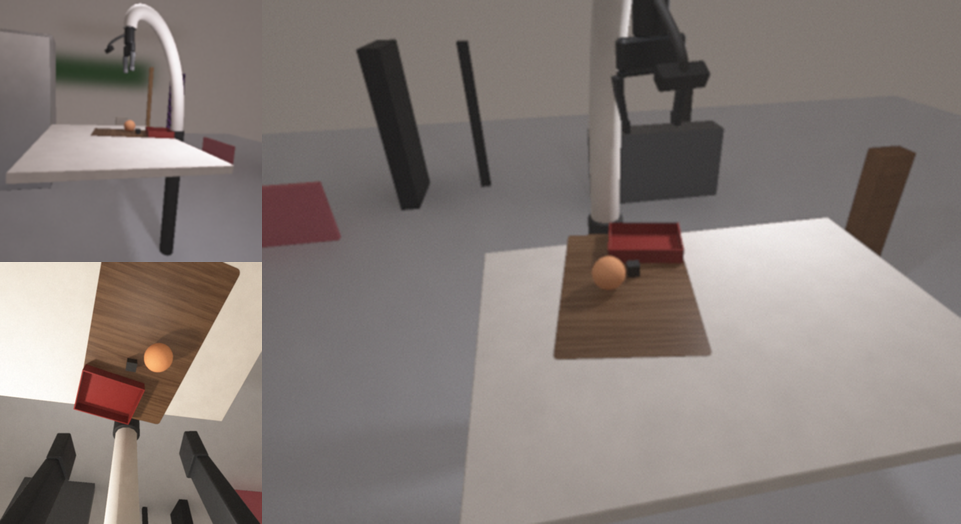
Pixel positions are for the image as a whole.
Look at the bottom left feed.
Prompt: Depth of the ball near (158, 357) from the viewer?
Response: 363 millimeters

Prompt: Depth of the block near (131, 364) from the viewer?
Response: 413 millimeters

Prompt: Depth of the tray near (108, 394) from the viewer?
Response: 491 millimeters

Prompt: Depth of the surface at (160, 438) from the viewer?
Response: 1707 millimeters

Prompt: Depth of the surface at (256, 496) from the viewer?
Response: 2141 millimeters

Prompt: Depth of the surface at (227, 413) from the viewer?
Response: 1514 millimeters

